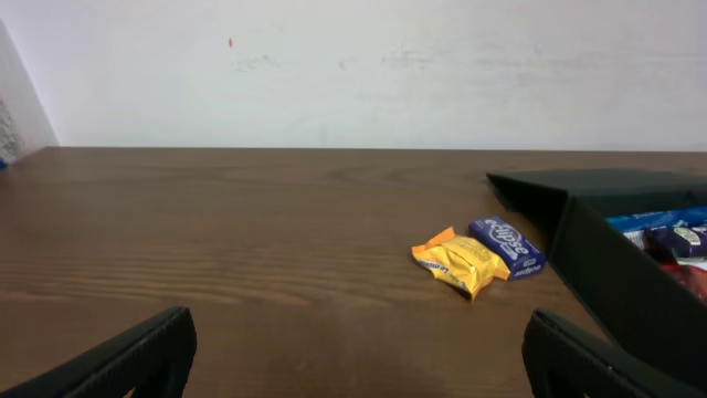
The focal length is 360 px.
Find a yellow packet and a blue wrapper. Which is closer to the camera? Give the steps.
Yellow packet: pixel (457, 259), depth: about 33.1 cm
Blue wrapper: pixel (494, 232), depth: about 37.0 cm
Depths: 33.1 < 37.0
Closer to the camera: yellow packet
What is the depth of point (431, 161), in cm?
58.1
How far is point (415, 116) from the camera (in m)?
0.604
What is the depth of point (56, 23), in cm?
54.8
